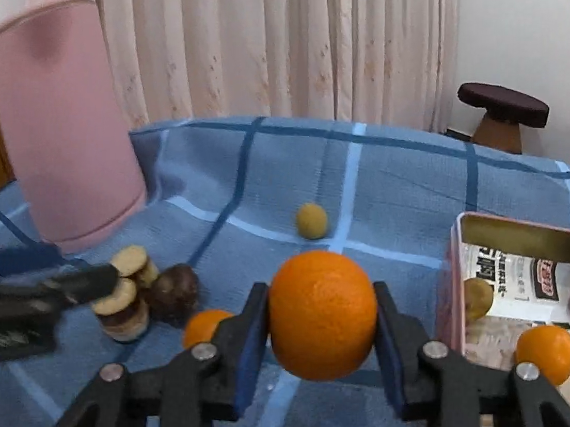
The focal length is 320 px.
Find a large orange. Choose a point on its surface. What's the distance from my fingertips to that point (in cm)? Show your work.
Where the fingertips would meet: at (318, 299), depth ≈ 12.9 cm
Large orange: at (322, 313), depth ≈ 9.2 cm
Ahead = object depth − fingertip depth = 9.2 − 12.9 = -3.7 cm
Right of the fingertips ≈ 0.1 cm
Down from the fingertips ≈ -0.6 cm
Distance = √(ahead² + right² + down²) = √((-3.7)² + 0.1² + (-0.6)²) = 3.7 cm
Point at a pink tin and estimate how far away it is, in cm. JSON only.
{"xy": [554, 231], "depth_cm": 18.3}
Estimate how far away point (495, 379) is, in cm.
6.5
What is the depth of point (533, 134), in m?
1.947
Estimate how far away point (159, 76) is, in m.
0.850
